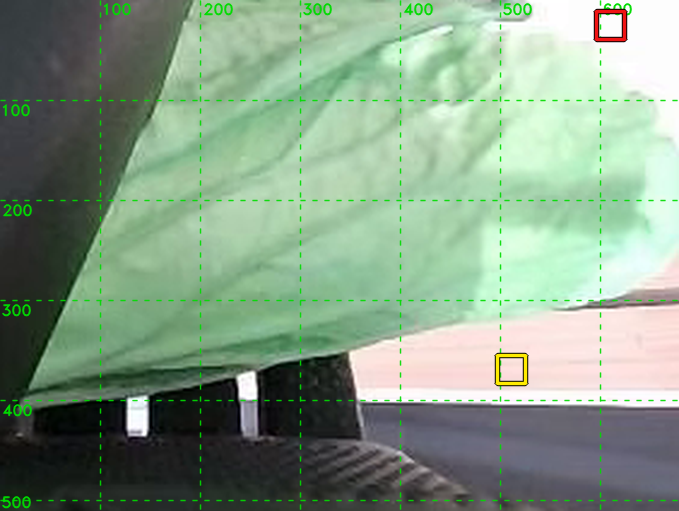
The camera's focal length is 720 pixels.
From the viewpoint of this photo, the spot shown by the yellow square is 13.9 inches away.
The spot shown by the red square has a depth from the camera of 15.2 inches.
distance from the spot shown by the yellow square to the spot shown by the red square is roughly 6.7 inches
